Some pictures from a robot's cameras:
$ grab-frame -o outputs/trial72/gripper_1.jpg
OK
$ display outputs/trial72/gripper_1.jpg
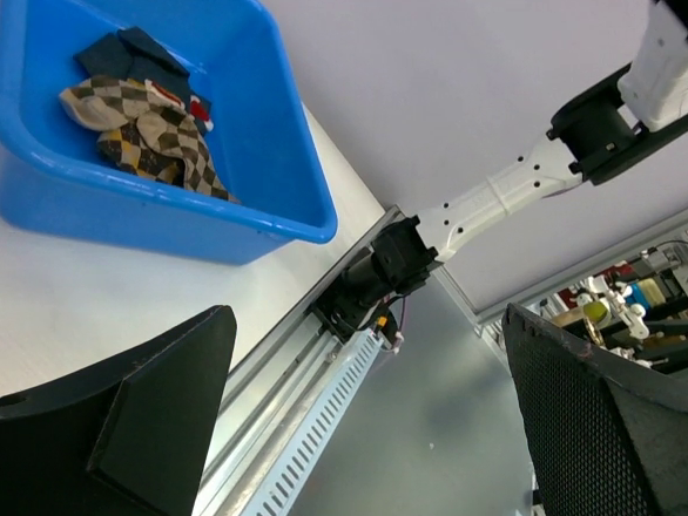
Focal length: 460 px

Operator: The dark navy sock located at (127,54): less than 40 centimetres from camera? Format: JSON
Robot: {"result": false}
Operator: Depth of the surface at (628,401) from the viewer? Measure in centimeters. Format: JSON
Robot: {"result_cm": 7.4}
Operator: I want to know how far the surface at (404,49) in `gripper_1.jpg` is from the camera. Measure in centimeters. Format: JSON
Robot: {"result_cm": 79.3}
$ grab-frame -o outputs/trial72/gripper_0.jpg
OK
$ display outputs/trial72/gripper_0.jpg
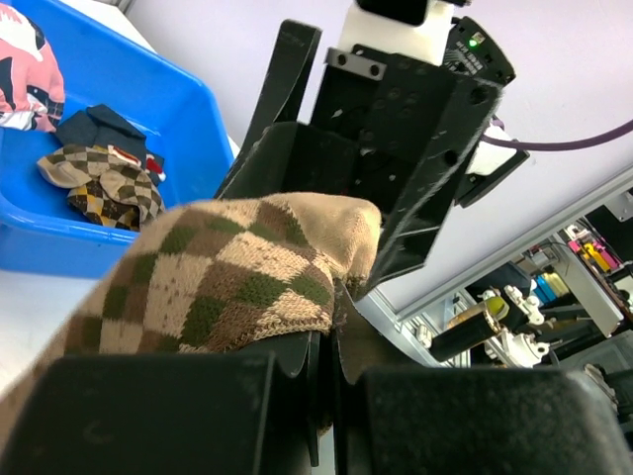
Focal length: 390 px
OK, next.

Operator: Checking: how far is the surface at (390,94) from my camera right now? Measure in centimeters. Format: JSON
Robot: {"result_cm": 20.9}
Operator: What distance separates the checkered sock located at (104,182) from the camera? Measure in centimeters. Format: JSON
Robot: {"result_cm": 50.0}
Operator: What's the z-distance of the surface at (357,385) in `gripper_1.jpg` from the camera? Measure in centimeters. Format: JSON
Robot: {"result_cm": 57.9}
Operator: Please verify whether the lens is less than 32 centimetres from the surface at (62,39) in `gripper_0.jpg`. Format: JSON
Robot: {"result": false}
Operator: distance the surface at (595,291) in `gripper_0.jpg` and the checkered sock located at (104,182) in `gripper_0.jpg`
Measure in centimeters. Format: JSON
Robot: {"result_cm": 108.2}
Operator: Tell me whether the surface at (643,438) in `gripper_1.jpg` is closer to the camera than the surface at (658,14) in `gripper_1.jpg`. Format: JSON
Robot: {"result": true}
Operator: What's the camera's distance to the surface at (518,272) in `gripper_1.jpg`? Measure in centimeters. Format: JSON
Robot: {"result_cm": 88.1}
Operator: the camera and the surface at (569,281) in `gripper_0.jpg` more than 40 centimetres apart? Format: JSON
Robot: {"result": true}
